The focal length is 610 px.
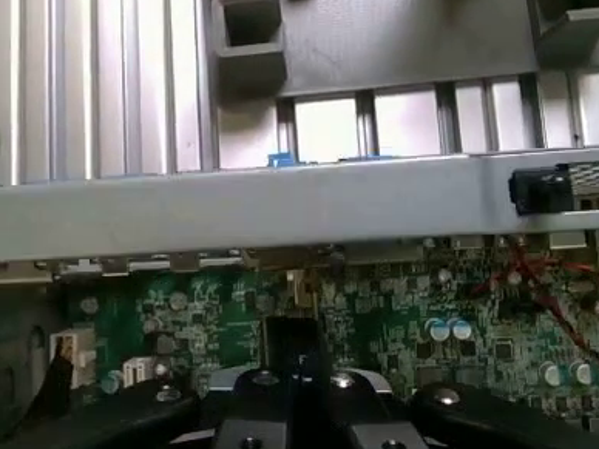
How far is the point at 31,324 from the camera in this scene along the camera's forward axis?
257 millimetres

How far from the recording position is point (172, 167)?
0.302 metres

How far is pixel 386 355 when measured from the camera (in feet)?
0.902

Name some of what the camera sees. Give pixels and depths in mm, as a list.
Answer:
- grey parts holder [399, 34]: 300 mm
- motherboard [445, 327]: 267 mm

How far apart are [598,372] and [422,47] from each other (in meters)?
0.166

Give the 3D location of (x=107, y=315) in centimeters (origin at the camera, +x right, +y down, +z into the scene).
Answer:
(-8.9, 4.2, 27.7)

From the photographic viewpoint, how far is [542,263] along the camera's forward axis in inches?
10.79

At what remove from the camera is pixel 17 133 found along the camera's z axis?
11.99 inches

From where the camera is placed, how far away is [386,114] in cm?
30.2

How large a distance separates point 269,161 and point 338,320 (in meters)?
0.081

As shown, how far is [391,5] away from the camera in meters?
0.300

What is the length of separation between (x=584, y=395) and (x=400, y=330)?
0.259 feet

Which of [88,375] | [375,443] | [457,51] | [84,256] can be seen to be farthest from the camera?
[457,51]

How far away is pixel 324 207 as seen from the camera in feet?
0.416

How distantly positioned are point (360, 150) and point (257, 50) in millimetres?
75

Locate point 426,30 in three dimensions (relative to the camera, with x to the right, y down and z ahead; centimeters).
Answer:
(6.3, -9.6, 30.0)

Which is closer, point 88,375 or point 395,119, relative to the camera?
point 88,375

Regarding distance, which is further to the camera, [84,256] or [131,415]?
[84,256]
